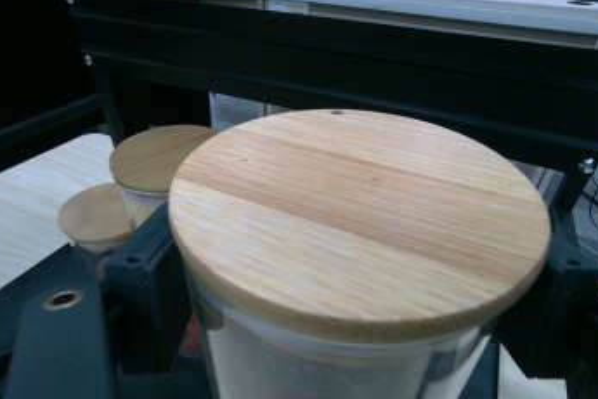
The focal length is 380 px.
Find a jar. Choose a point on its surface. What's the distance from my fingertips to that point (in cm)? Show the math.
Where the fingertips would meet: at (325, 220), depth ≈ 11.2 cm
Jar: at (359, 243), depth ≈ 6.0 cm
Forward = object depth - fingertip depth = 6.0 - 11.2 = -5.2 cm
Right of the fingertips ≈ 0.1 cm
Down from the fingertips ≈ 0.0 cm
Total distance = √(forward² + right² + down²) = √((-5.2)² + 0.1² + 0.0²) = 5.2 cm
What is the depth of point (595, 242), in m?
1.43
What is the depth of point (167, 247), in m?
0.07
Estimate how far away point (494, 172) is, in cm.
7.7
